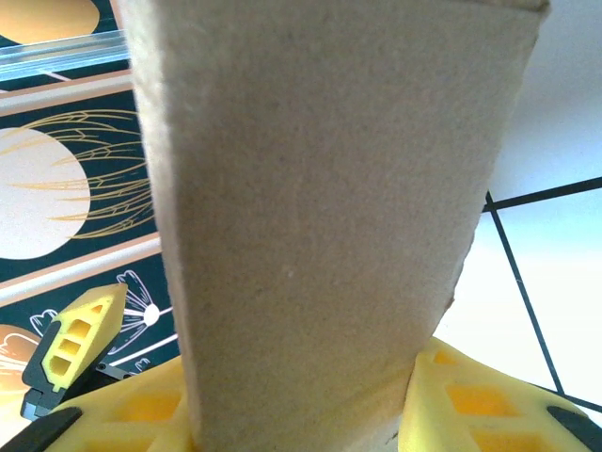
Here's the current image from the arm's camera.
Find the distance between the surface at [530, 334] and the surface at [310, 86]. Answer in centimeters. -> Close to 19.6 cm.
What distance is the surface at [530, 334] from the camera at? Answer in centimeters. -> I'd say 18.6 cm.
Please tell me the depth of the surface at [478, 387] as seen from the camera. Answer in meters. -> The camera is 0.069 m from the surface at [478, 387].
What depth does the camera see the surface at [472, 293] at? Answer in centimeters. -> Its depth is about 21.6 cm.
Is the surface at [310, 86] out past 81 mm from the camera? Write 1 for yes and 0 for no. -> 0
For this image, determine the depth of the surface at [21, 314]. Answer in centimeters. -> 69.2 cm.
